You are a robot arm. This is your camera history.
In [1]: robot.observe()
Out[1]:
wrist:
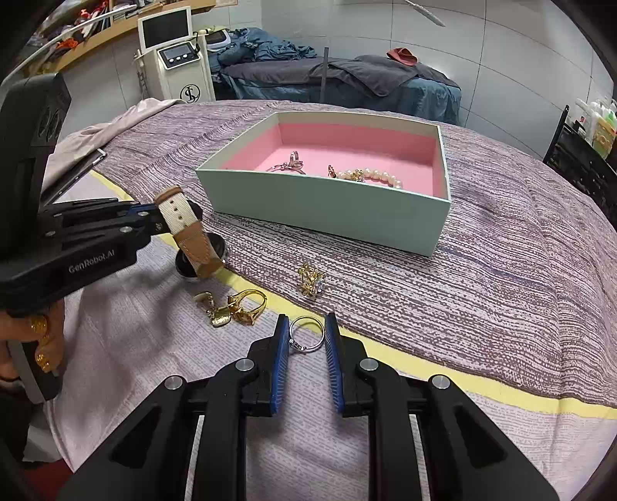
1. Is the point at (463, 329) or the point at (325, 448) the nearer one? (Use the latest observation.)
The point at (325, 448) is the nearer one.
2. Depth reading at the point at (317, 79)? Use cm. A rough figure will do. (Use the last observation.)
Estimated at 75cm.
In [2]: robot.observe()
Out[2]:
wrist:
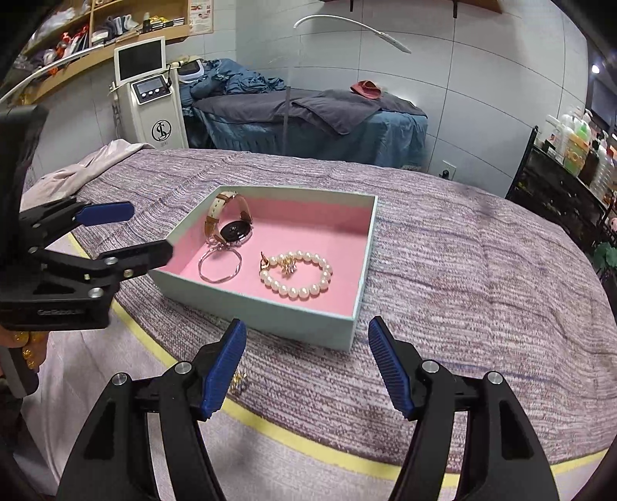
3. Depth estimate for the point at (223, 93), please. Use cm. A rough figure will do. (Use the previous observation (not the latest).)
Depth: 141cm.
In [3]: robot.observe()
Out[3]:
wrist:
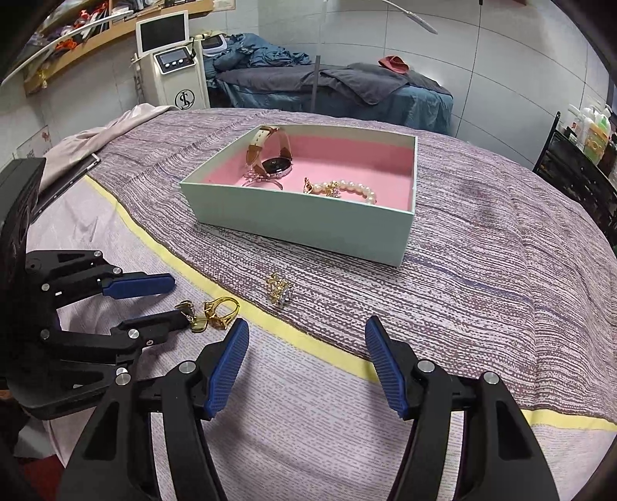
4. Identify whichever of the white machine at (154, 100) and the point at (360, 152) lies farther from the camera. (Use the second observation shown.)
I think the white machine at (154, 100).
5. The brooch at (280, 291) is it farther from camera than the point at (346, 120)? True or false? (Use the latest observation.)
False.
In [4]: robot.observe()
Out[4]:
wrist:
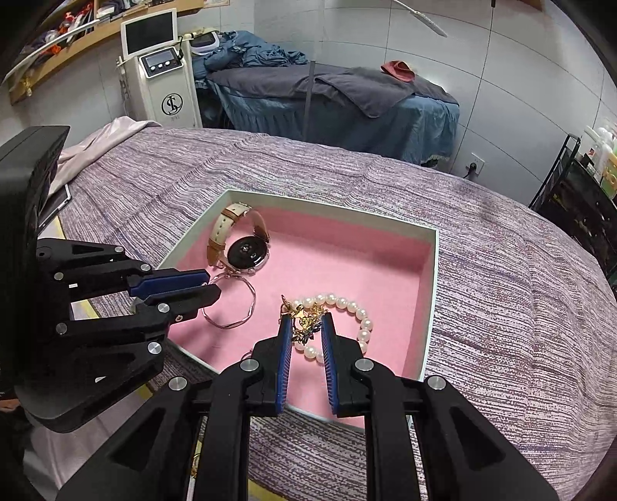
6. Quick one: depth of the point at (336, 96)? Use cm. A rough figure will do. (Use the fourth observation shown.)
It's about 62cm away.
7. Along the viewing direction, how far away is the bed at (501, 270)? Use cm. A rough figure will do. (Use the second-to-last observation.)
That's 15cm.
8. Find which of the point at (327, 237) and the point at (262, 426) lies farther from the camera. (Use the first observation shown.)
It's the point at (327, 237).
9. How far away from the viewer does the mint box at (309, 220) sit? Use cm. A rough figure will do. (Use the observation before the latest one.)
Looks like 16cm.
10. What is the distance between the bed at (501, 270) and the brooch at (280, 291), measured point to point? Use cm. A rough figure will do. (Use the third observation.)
That's roughly 18cm.
